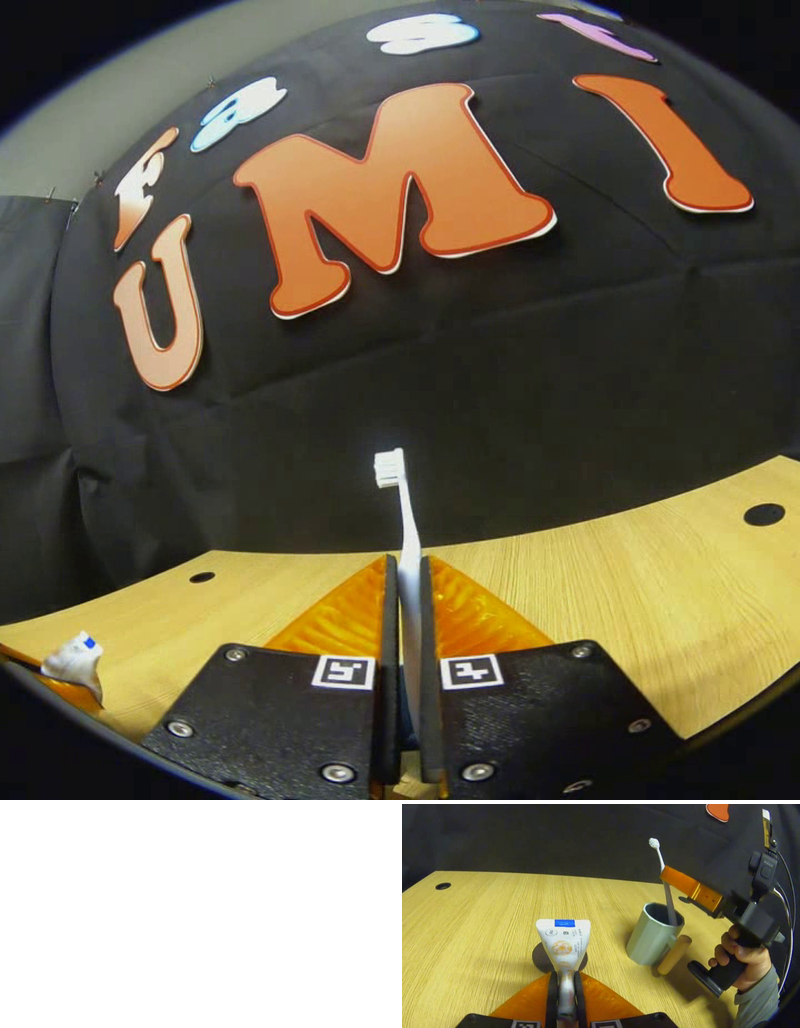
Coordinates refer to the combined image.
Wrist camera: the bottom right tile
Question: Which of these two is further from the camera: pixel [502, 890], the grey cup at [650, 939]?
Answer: Farther: pixel [502, 890]

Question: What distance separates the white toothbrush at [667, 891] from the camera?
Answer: Its depth is about 27.1 centimetres.

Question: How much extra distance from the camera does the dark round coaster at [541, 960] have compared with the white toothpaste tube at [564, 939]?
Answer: My estimate is 12.9 centimetres.

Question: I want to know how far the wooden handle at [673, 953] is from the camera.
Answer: Roughly 24.6 centimetres from the viewpoint.

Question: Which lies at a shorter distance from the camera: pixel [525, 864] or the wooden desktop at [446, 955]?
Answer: The wooden desktop at [446, 955] is the nearer one.

